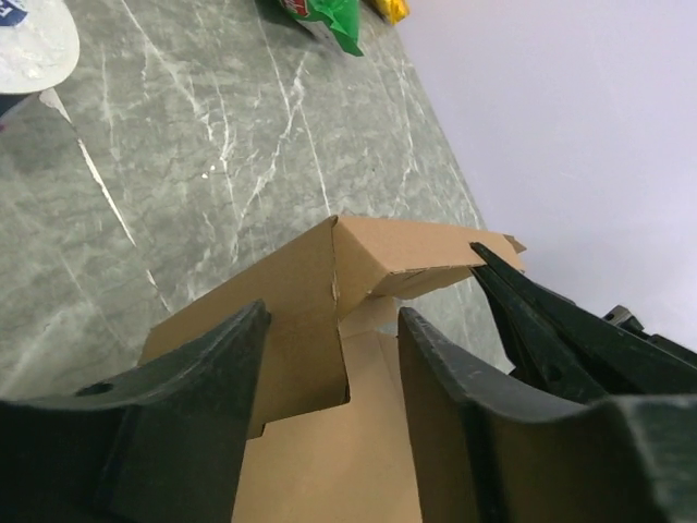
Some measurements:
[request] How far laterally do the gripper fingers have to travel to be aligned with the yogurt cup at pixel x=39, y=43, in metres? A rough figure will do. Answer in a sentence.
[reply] The left/right gap between the gripper fingers and the yogurt cup at pixel x=39, y=43 measures 0.11 metres left.
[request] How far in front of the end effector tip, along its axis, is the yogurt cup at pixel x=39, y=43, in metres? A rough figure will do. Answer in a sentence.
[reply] The gripper's remaining advance to be level with the yogurt cup at pixel x=39, y=43 is 0.08 metres.
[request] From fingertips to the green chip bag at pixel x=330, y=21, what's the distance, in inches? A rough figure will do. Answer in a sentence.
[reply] The green chip bag at pixel x=330, y=21 is located 14 inches from the end effector's fingertips.
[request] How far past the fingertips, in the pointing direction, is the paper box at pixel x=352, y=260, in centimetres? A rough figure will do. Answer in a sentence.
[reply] Measured along the approach axis, the fingertips are short of the paper box at pixel x=352, y=260 by 1 centimetre.
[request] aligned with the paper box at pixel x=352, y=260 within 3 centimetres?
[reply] Yes
